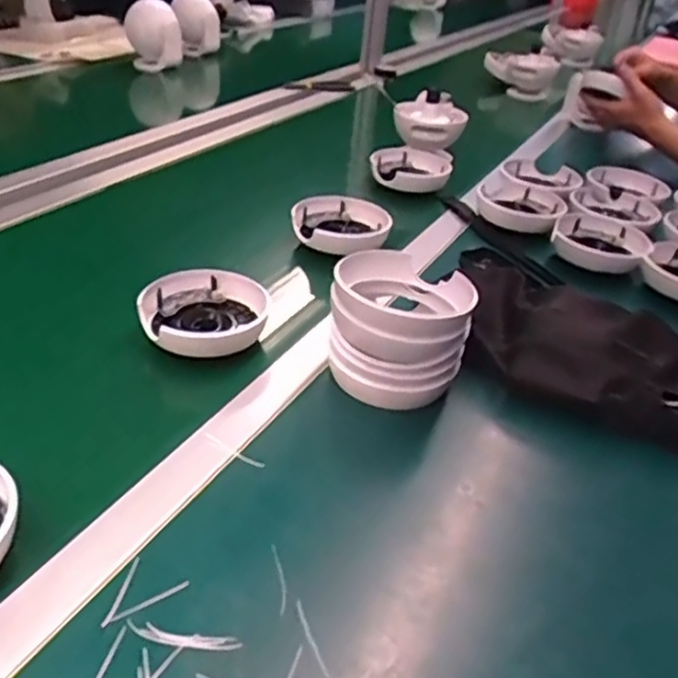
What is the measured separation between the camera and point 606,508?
0.512m

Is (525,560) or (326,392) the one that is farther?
(326,392)

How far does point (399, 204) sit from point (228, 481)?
2.046 ft

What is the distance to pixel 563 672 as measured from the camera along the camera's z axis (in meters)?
0.392

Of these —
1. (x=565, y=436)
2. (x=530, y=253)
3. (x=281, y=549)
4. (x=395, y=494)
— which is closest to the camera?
(x=281, y=549)

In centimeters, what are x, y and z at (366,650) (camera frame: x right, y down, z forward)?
(1.6, 18.0, 39.5)

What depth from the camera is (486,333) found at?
0.623m

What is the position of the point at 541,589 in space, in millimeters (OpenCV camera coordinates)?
(131, 162, 441)

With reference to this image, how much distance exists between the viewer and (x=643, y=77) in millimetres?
1296

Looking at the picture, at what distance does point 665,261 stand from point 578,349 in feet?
1.160

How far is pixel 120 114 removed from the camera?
1.858 m

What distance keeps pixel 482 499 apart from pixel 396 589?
4.25 inches

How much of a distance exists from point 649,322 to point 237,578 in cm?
46.7

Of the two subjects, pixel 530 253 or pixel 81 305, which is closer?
pixel 530 253

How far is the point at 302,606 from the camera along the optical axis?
411 mm

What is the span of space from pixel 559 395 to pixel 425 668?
274 mm

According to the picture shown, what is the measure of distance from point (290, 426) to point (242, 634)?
186 mm

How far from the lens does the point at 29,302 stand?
1259mm

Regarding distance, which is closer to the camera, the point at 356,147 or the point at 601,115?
the point at 601,115

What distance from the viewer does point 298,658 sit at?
384 millimetres

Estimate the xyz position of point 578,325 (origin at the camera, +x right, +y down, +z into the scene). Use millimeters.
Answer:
(213, -12, 608)

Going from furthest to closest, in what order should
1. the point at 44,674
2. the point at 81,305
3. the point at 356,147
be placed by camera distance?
the point at 356,147 → the point at 81,305 → the point at 44,674

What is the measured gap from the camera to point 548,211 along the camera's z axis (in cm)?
93.0
